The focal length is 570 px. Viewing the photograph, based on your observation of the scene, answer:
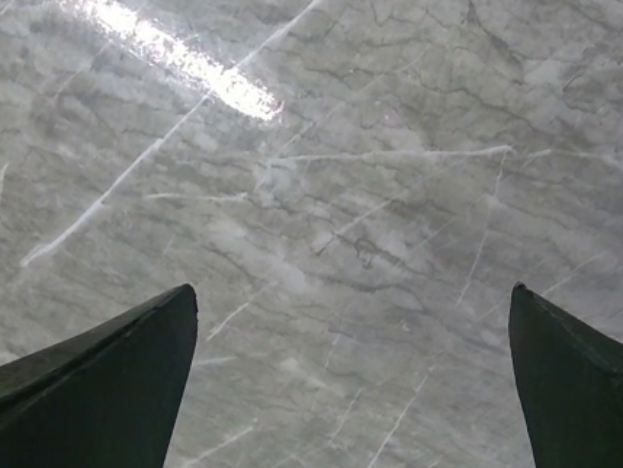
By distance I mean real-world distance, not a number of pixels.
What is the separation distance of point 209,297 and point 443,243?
10.8 cm

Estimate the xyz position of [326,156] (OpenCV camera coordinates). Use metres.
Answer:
(0.006, -0.030, 0.225)

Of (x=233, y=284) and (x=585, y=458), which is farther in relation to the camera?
(x=233, y=284)

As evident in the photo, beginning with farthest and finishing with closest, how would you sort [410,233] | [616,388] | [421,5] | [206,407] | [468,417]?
[206,407] → [468,417] → [410,233] → [421,5] → [616,388]

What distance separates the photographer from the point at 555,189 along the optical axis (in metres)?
0.207

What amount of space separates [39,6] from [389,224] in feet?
0.528

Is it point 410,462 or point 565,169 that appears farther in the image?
point 410,462

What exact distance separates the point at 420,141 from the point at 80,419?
0.155m

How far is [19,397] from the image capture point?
84 mm

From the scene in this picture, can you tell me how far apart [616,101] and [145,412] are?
17.8cm

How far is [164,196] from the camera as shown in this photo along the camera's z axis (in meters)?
0.249

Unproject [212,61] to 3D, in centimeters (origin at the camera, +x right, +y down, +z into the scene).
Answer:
(-3.7, -6.6, 22.2)

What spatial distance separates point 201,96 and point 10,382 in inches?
6.21

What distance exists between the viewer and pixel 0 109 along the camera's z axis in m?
0.253

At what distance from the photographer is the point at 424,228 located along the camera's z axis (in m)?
0.226

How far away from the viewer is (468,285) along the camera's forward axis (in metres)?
0.230

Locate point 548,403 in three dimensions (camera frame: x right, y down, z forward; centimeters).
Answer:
(4.8, 3.4, 11.1)

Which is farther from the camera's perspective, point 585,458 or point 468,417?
point 468,417

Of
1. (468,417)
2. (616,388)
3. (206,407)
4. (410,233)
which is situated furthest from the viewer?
(206,407)

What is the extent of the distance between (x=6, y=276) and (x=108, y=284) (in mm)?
53

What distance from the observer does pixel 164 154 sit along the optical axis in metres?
0.242

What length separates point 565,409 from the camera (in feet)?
0.329

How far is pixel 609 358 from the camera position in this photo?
9.0cm
